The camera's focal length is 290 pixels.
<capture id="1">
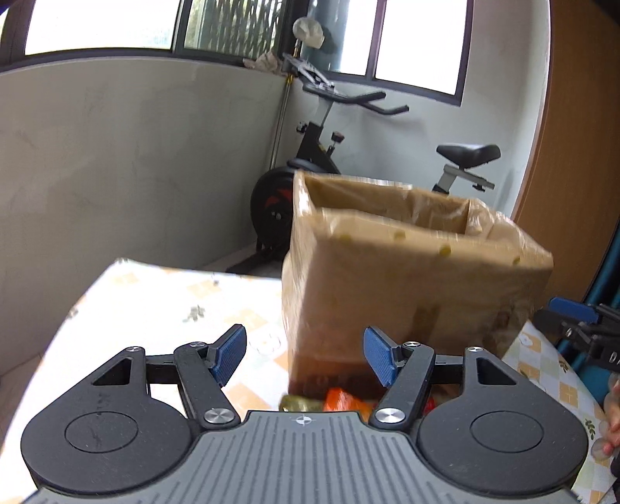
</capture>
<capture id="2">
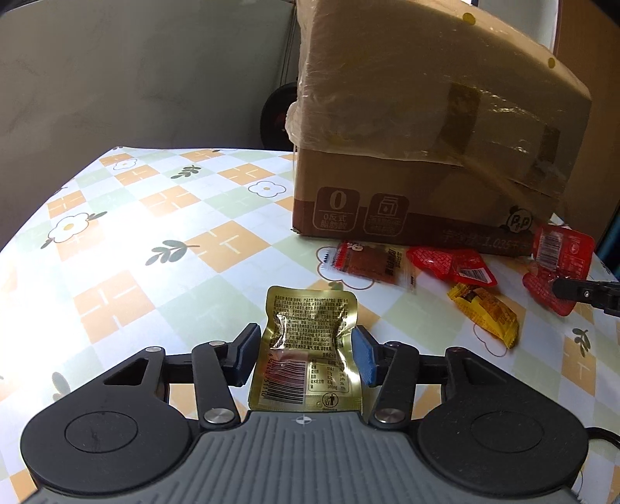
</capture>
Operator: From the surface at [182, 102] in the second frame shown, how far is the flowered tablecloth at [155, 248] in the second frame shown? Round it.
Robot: Somewhere around 103 cm.
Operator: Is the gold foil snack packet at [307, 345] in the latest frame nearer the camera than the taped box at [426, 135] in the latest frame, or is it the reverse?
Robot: It looks like the gold foil snack packet is nearer.
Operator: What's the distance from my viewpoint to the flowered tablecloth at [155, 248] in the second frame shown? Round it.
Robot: Roughly 23 cm.
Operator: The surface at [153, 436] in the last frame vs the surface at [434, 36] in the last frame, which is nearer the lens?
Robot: The closer one is the surface at [153, 436] in the last frame.
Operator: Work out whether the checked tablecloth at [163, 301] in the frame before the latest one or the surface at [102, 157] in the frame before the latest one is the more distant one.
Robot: The surface at [102, 157] in the frame before the latest one is the farther one.
